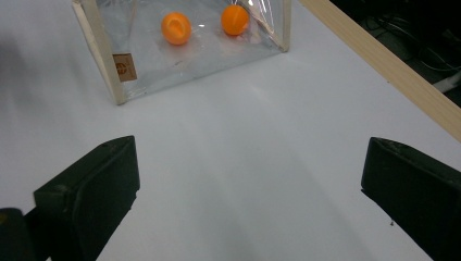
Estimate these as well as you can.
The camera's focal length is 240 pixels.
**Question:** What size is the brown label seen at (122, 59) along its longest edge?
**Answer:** 28 mm.

